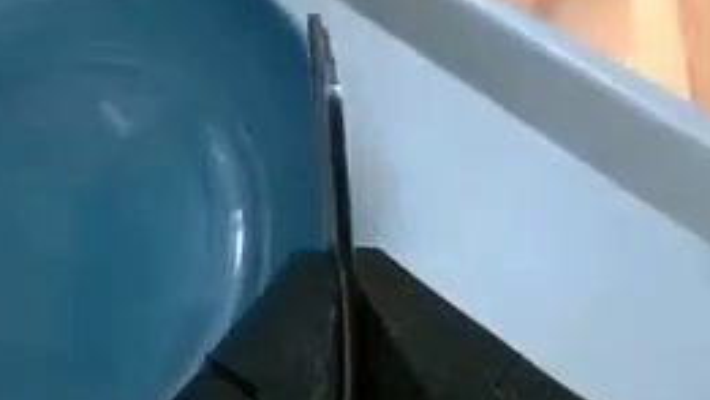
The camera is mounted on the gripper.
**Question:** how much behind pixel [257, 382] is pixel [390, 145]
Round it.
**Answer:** About 0.20 m

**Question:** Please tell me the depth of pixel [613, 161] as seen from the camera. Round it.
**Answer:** About 0.25 m

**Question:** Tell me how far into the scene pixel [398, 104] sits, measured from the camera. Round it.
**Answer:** About 0.28 m

